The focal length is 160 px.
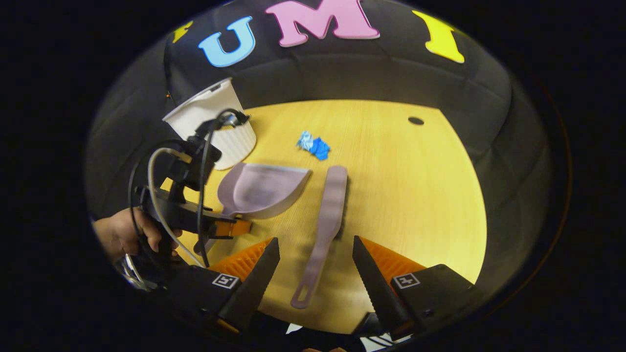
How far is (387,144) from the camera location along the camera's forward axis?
0.342 m

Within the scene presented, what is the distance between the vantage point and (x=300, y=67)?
0.418 m

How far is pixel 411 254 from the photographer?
185 millimetres

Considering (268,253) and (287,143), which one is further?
(287,143)

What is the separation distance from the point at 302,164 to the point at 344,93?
0.380 m

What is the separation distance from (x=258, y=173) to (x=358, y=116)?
13.84 inches

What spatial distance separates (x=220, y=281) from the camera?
0.061 m

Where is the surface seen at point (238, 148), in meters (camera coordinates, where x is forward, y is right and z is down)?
(0.375, -0.200, -0.095)

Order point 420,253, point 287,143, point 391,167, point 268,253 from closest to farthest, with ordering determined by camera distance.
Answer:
point 268,253 → point 420,253 → point 391,167 → point 287,143

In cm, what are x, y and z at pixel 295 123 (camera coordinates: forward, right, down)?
(47.3, -6.1, -20.7)

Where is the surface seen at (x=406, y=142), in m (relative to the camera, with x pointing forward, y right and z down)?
(0.335, 0.234, -0.109)

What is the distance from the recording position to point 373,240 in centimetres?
21.9

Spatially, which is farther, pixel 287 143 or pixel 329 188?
pixel 287 143

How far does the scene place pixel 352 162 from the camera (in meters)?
0.329

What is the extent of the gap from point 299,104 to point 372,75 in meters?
0.317

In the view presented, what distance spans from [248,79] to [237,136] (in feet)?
1.285

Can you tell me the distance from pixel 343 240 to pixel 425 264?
0.503 ft

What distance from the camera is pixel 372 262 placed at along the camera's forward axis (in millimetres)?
97

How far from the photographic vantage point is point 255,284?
7.9 cm

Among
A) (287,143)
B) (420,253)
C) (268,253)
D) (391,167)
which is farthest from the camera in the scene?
(287,143)

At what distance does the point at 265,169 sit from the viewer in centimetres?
34.9

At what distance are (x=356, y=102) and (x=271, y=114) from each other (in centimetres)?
33.4

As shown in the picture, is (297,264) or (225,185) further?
(225,185)
